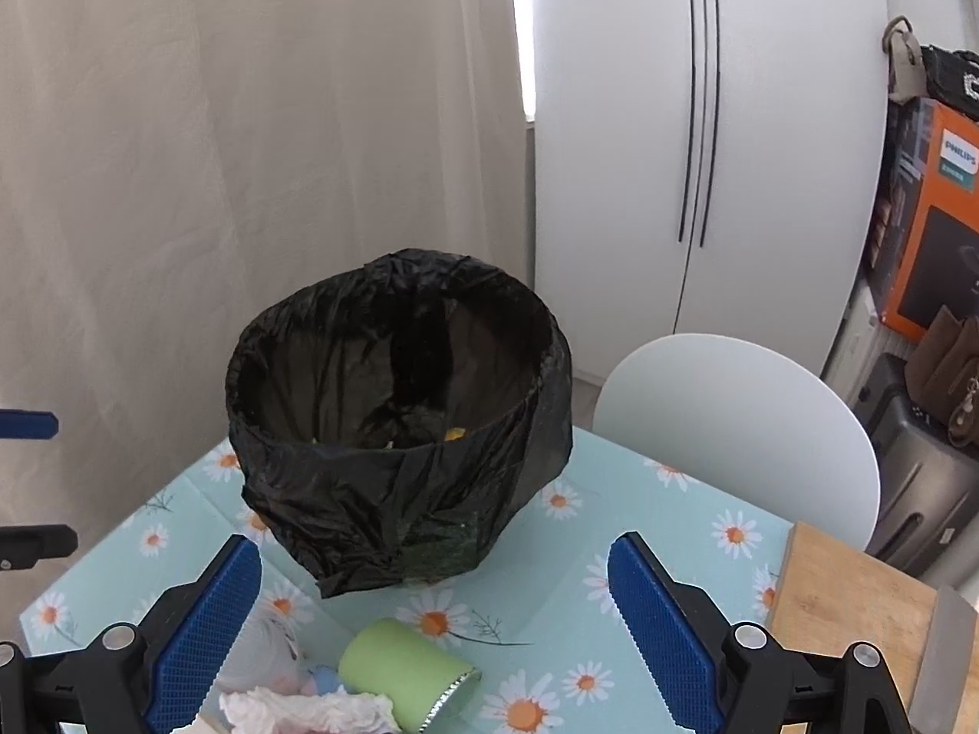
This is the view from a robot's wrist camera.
Judging from the image, how far is the green cup near column 389, row 658 from the black trash bag near column 397, row 402?
=> About 27.8 centimeters
How wide must the gripper open to fit around the black trash bag?
=> About 22.0 centimeters
Which one is closer to the lens, the black trash bag or the green cup, in this image?
=> The green cup
